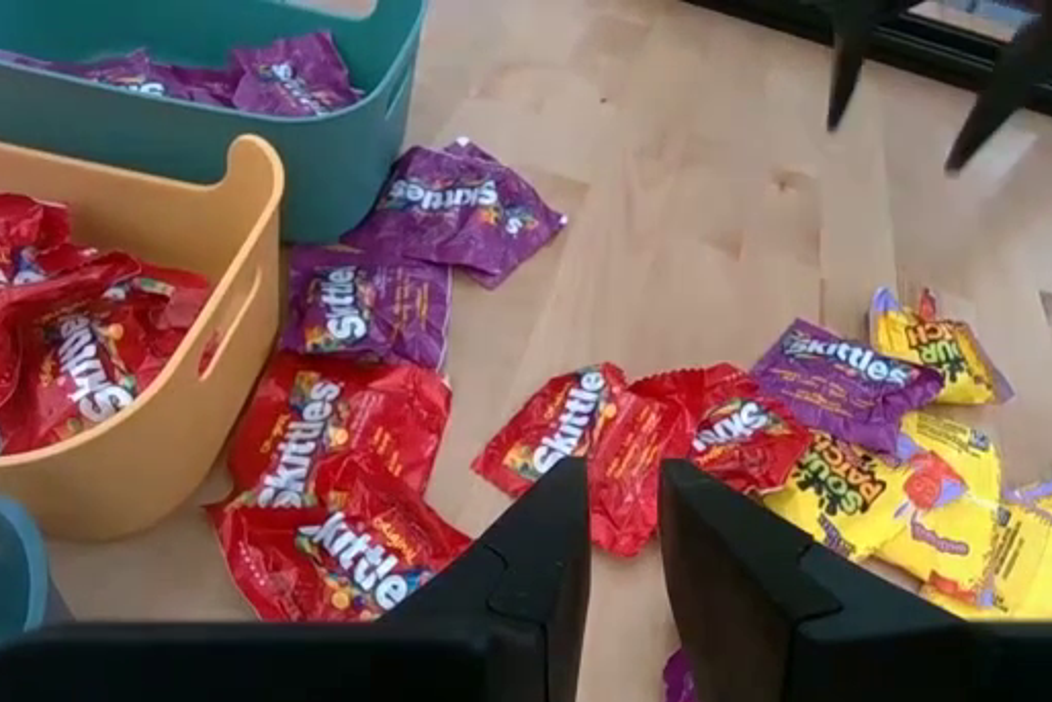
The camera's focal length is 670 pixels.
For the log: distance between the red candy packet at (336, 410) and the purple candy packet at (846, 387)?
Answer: roughly 220 millimetres
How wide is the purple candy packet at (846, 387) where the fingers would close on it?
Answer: roughly 68 millimetres
